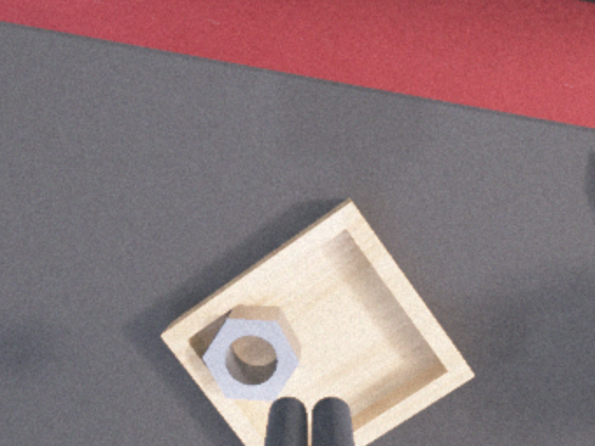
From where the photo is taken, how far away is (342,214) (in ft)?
0.61

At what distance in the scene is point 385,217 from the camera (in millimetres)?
201

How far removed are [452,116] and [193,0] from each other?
0.94 meters

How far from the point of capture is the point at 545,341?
0.21 metres

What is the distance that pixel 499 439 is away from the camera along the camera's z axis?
214 millimetres

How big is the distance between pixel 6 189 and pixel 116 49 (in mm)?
73

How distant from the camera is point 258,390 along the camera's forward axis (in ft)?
0.64

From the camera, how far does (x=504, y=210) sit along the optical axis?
19.8cm

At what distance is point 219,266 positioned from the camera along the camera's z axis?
0.21 m

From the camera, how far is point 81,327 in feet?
0.71

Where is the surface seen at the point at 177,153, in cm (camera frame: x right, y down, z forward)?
(-4.8, -2.8, 20.1)

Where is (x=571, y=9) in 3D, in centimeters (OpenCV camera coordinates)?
(53.6, -41.8, 97.1)

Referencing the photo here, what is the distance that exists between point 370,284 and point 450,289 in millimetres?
33
